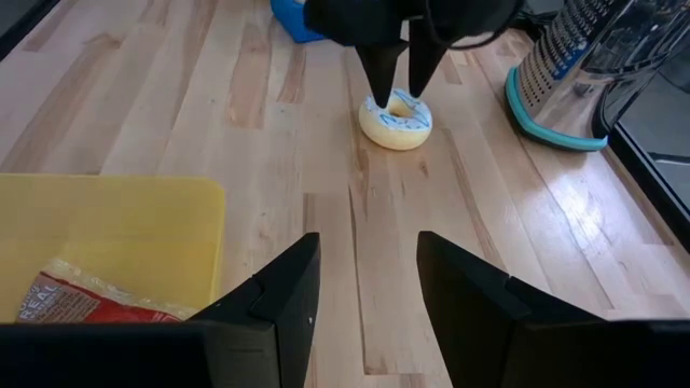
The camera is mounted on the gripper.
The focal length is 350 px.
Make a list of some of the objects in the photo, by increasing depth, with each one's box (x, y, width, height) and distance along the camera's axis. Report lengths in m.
1. red snack packet: [16, 259, 179, 64]; 0.212 m
2. yellow plastic bin: [0, 175, 224, 147]; 0.273 m
3. metal box grater: [507, 0, 127, 151]; 0.409 m
4. blue plastic object: [506, 68, 102, 84]; 0.423 m

